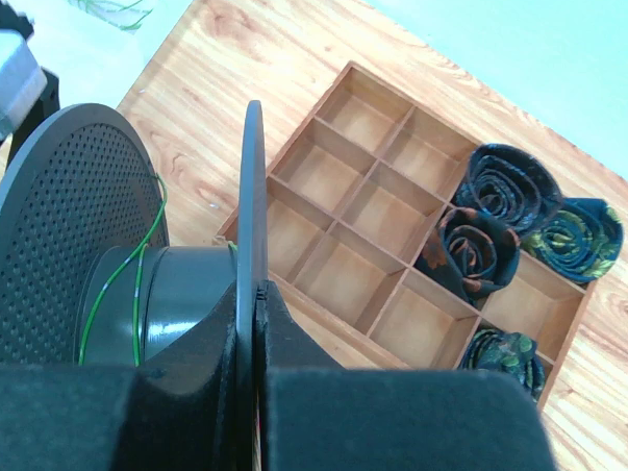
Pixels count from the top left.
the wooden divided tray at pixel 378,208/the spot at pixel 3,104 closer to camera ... the spot at pixel 3,104
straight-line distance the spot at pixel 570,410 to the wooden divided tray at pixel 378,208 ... 0.29 m
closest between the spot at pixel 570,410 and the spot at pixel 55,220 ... the spot at pixel 55,220
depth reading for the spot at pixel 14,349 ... 0.11 m
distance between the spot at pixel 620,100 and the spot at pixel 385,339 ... 0.37 m
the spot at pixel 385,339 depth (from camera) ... 0.47 m
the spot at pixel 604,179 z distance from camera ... 0.59 m
